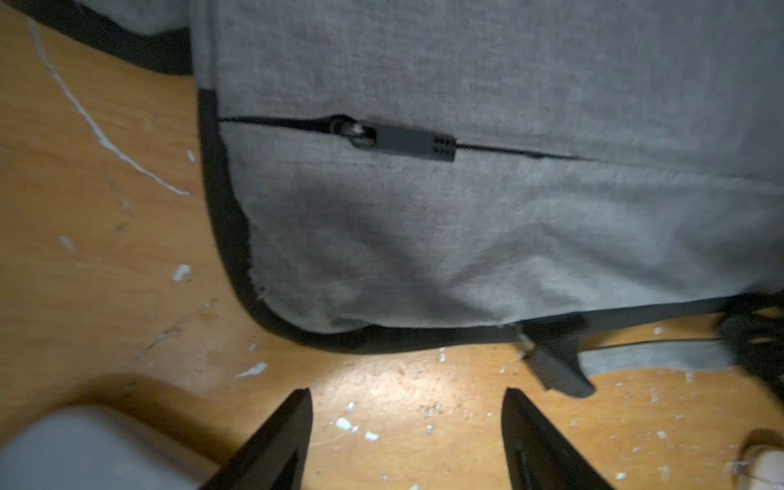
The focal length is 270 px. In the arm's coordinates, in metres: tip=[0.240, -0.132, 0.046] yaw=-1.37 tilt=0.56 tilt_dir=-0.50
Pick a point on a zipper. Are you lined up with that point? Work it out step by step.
Zipper: pixel (371, 136)
Going straight down, the gripper lands at: (364, 352)
Error right in the picture ≈ -0.005 m (as if seen from straight overhead; perspective puts the point's pixel right of the landing spot)
Error up in the picture ≈ 0.085 m
Picture right, in the arm's axes = (cos(yaw), sin(yaw)) = (cos(-1.37), sin(-1.37)) = (0.199, -0.980)
Picture up, in the arm's axes = (-sin(yaw), cos(yaw)) = (0.980, 0.199)
Move = error right × picture right + error up × picture up = -0.005 × (0.199, -0.980) + 0.085 × (0.980, 0.199) = (0.082, 0.022) m
Goal = tip + move = (0.240, -0.132) + (0.082, 0.022) = (0.322, -0.110) m
Distance to move = √(0.082² + 0.022²) = 0.085 m
Lined up (within 0.02 m)? 0.085 ≥ 0.02, so no
